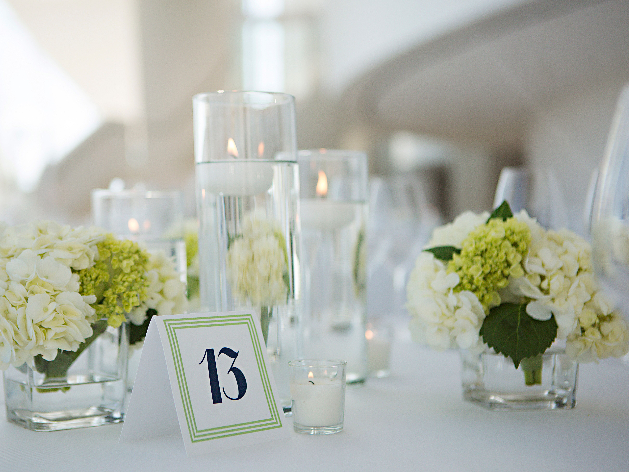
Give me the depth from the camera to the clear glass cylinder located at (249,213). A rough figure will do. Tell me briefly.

Somewhere near 0.92 meters.

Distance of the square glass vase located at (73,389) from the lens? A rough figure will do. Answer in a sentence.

Its depth is about 0.87 meters.

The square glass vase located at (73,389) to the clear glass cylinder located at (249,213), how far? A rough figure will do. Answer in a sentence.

It's about 0.23 meters.

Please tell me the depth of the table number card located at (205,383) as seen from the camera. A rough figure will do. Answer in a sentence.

It's roughly 0.82 meters from the lens.

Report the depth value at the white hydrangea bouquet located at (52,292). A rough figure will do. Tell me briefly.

Estimated at 0.83 meters.

